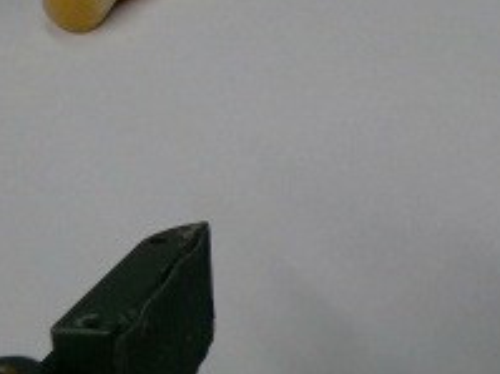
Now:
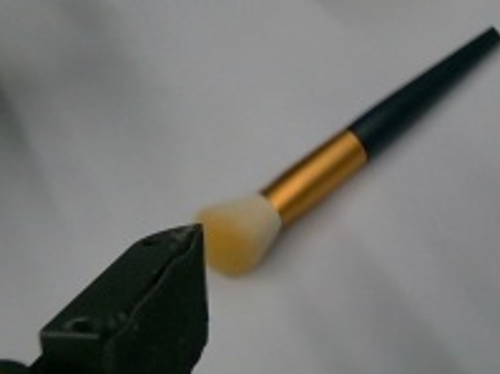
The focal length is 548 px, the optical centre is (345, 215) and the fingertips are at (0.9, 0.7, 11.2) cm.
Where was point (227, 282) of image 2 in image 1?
[69, 35]
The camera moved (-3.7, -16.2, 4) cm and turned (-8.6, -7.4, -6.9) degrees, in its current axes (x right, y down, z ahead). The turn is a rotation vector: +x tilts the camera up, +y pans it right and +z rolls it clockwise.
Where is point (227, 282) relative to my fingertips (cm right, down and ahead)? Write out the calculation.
Same point in image 1: (69, 35)
Lens distortion: small
With the camera's turn undone = (69, 35) rotated by (8.6, 7.4, 6.9) degrees = (166, -78)
Disparity in y = -78 − 282 = -360 px
Pixels from centre = -78 − 215 = -293 px
Depth = (focal length × move down − pixels from centre × move ahead) / disparity = (548 × (-16.2) − (-293) × 4) / (-360) = (-8877.6 − (-1172)) / (-360) = -7705.6 / (-360) = 21.4 cm
Right of the camera = (x − centre x) × depth / focal length = (227 − 345) × 21.4 / 548 = -4.6 cm
Down from the camera = (y − centre y) × depth / focal length = (282 − 215) × 21.4 / 548 = 2.6 cm
From the fingertips = (right, down, depth) − fingertips = (-4.6, 2.6, 21.4) − (0.9, 0.7, 11.2) = (-5.5, 1.9, 10.2) cm
Between the fingers? no
